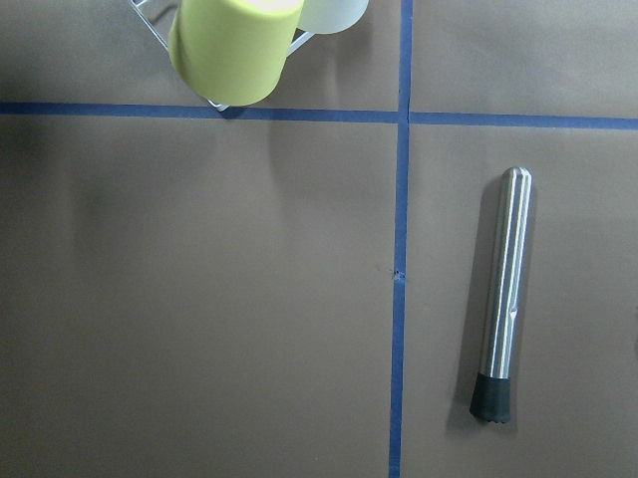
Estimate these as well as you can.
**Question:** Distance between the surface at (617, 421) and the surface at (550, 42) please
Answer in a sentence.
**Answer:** Between the surface at (617, 421) and the surface at (550, 42), the distance is 33.0cm.

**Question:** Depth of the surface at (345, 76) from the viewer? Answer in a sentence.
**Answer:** The range from the camera to the surface at (345, 76) is 38.6cm.

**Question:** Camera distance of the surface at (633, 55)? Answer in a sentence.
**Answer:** The estimated depth of the surface at (633, 55) from the camera is 39.0cm.

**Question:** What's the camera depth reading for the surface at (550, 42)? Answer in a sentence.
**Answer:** Seen from the camera, the surface at (550, 42) lies at a depth of 38.9cm.

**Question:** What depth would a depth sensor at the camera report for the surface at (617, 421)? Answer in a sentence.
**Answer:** The camera sees the surface at (617, 421) at a depth of 39.8cm.

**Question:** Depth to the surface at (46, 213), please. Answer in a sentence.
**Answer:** The picture puts the surface at (46, 213) at a depth of 38.3cm.

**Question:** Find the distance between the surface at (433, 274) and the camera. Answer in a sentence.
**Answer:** From the viewpoint of this photo, the surface at (433, 274) is 39.1cm away.

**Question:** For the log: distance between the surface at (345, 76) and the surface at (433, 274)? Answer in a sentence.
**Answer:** Measured in 3D, the distance from the surface at (345, 76) to the surface at (433, 274) is 18.2cm.

